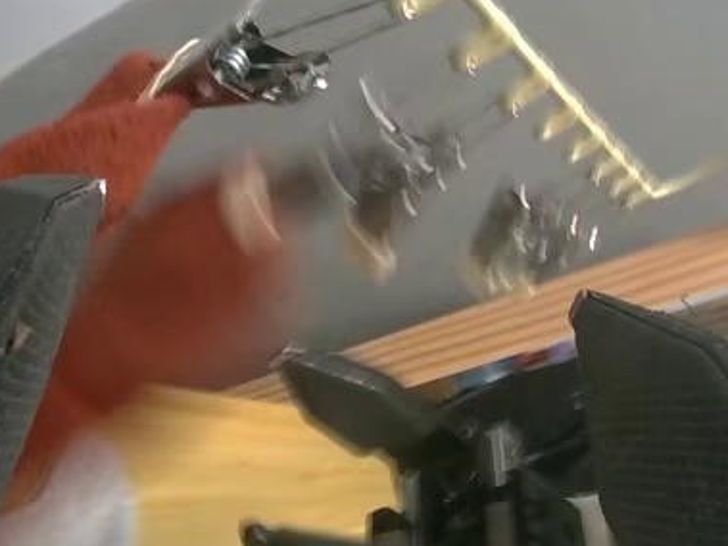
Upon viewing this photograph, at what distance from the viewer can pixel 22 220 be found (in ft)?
0.239

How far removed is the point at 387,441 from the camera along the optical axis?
22.2 cm

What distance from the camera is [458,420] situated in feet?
0.672

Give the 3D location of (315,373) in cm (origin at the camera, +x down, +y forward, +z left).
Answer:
(2.8, 21.1, 1.4)

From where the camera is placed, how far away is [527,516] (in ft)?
0.635

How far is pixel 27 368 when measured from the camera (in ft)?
0.234

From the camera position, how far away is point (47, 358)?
7.9cm

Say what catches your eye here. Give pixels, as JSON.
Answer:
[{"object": "red socks", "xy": [125, 264]}]

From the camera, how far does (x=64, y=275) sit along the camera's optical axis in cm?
8.2

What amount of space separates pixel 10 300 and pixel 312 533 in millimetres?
36

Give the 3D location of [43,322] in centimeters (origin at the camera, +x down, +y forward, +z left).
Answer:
(0.5, 7.5, 3.3)

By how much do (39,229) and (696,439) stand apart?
0.069m

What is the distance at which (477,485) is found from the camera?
8.10 inches

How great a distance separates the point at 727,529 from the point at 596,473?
0.93 inches
